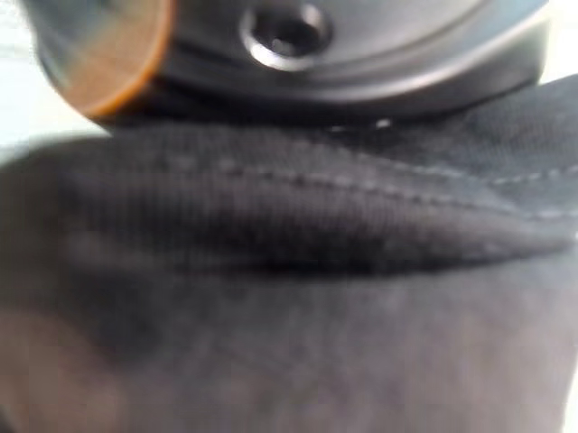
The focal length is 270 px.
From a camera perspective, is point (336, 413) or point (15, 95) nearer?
point (336, 413)

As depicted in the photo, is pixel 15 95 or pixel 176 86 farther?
pixel 15 95

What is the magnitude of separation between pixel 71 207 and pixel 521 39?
3.27 inches

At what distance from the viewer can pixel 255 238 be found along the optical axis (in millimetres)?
45

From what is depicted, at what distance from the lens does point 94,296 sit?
0.041 meters

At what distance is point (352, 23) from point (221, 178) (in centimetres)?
3.4

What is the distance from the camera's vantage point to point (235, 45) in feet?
0.151

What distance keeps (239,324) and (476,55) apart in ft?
0.201

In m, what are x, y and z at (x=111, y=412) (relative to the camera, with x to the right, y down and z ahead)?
(-0.025, 0.024, 0.035)

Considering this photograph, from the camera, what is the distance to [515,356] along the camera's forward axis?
44mm

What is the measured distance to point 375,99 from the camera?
50 millimetres

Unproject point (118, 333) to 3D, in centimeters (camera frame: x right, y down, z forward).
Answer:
(-2.6, 1.5, 3.9)

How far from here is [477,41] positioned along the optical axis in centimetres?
4.9

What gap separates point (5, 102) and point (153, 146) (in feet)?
0.312

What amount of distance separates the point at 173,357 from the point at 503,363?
0.050 m

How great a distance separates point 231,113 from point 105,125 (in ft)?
0.080

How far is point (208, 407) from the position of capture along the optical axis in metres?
0.036

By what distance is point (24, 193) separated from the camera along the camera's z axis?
1.65 inches

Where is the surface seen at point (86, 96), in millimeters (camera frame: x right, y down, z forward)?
(-40, -24, 51)

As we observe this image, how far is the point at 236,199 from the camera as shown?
43 millimetres
